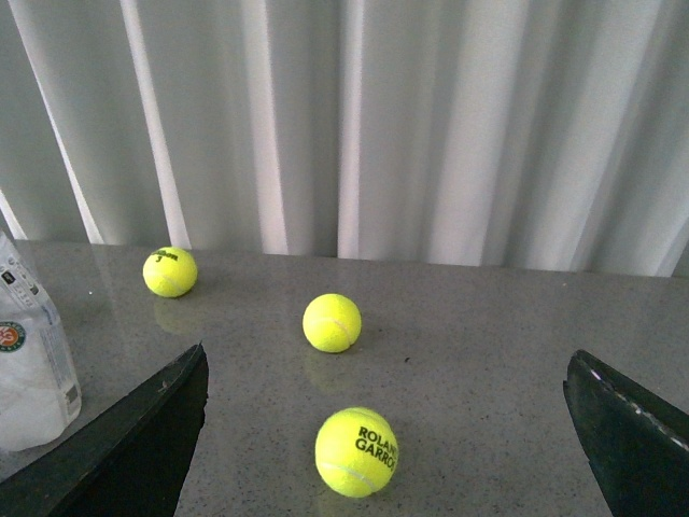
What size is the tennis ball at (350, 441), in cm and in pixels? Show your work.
Real span ≈ 6.5 cm
Endpoints: (336, 413), (375, 492)
Apparent span = √((375 − 336)² + (492 − 413)²) = 88 px
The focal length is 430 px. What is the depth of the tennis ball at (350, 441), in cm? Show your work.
Distance = focal length × real span / apparent span = 430 × 6.5 / 88 = 31.8 cm
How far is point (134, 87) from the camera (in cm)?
59.8
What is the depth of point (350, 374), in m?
0.475
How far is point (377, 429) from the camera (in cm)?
34.0
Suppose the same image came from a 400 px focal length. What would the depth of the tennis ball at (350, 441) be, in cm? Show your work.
Distance = focal length × real span / apparent span = 400 × 6.5 / 88 = 29.5 cm
